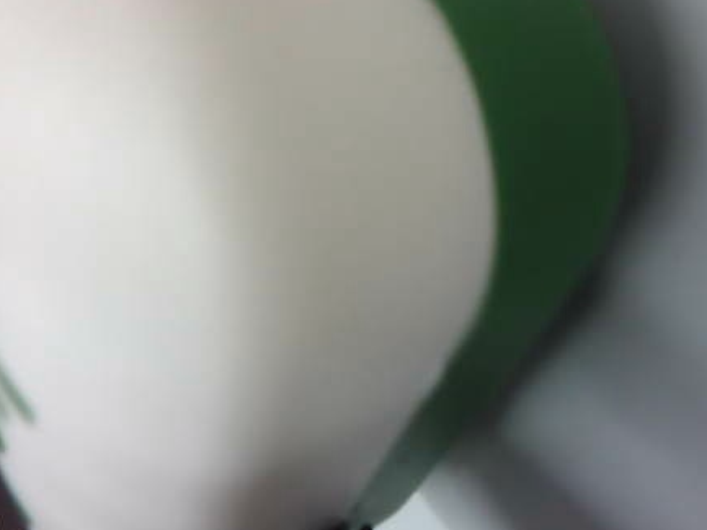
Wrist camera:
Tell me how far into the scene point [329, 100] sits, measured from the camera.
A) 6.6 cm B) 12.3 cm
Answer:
A)
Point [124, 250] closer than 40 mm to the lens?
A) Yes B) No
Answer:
B)
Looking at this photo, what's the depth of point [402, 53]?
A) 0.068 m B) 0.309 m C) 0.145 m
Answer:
A)
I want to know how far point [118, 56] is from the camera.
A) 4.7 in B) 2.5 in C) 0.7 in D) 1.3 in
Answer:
B)
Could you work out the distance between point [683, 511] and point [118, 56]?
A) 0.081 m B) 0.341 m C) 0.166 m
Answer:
A)
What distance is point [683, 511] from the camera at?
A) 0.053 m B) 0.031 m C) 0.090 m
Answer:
C)
